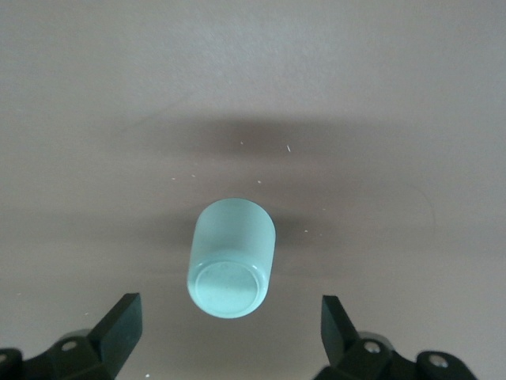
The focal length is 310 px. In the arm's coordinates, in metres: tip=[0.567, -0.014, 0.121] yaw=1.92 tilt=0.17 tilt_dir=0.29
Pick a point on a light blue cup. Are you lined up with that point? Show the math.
Light blue cup: at (234, 237)
Going straight down, the gripper lands at: (238, 264)
Gap right in the picture: about -0.005 m
Gap up in the picture: about 0.008 m
Picture right, in the arm's axes = (cos(yaw), sin(yaw)) = (cos(1.92), sin(1.92)) = (-0.342, 0.940)
Picture up, in the arm's axes = (-sin(yaw), cos(yaw)) = (-0.940, -0.342)
Move = gap right * picture right + gap up * picture up = -0.005 * (-0.342, 0.940) + 0.008 * (-0.940, -0.342) = (-0.006, -0.007) m
Target = tip + move = (0.567, -0.014) + (-0.006, -0.007) = (0.561, -0.021) m
Length of the move = sqrt((-0.006)^2 + (-0.007)^2) = 0.009 m
Lined up (within 0.02 m)? 0.009 < 0.02, so yes
